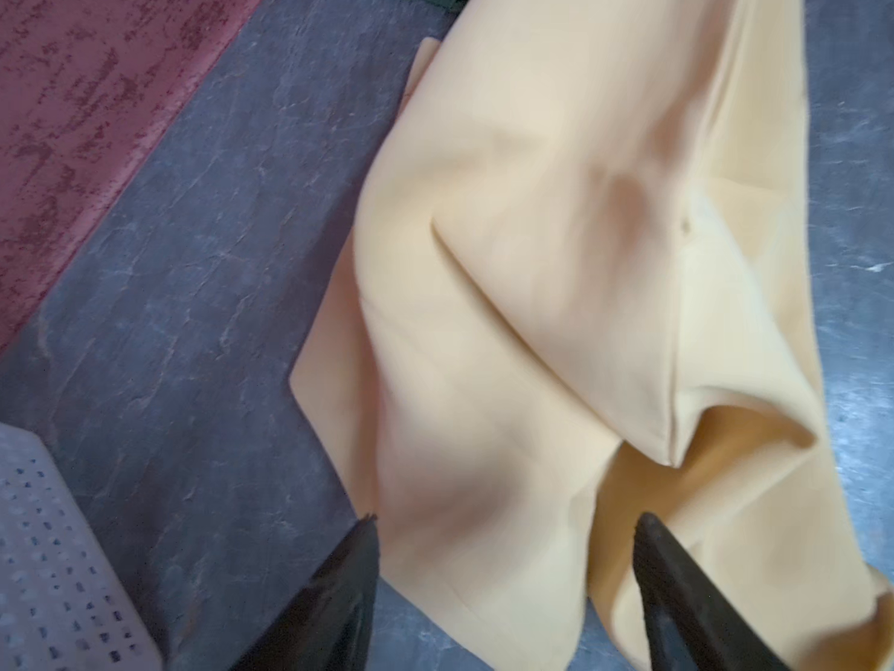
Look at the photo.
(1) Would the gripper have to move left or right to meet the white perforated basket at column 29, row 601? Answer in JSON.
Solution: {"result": "left"}
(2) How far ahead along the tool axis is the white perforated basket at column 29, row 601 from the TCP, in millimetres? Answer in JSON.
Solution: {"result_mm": 53}
